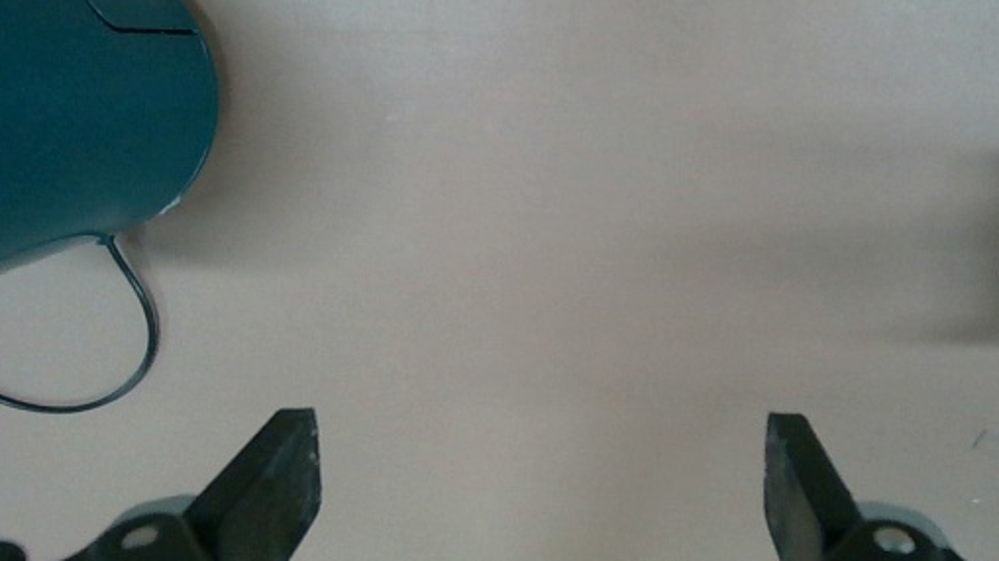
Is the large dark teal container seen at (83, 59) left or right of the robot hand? left
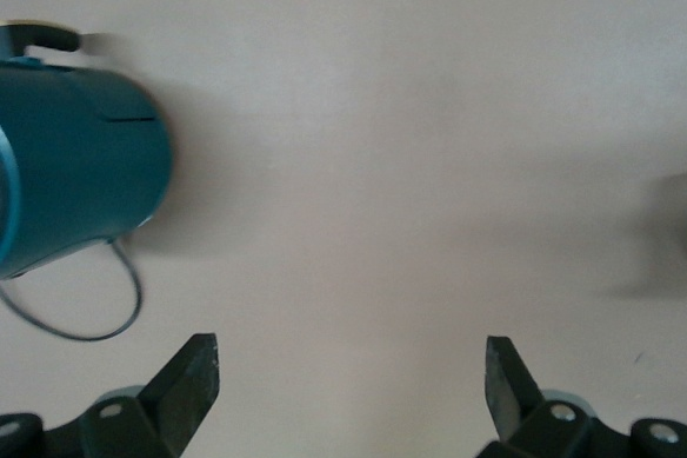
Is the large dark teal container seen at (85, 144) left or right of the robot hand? left
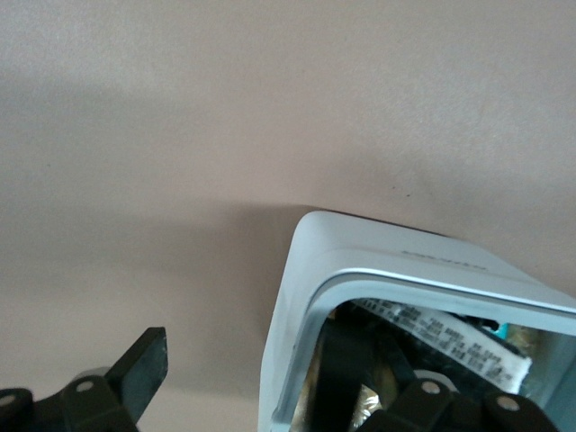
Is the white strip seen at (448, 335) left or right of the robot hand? right
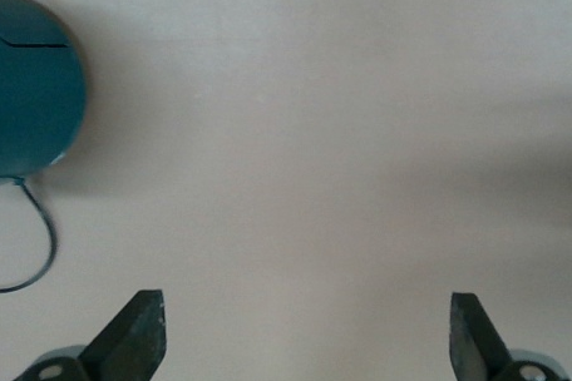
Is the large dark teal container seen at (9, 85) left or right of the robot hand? left
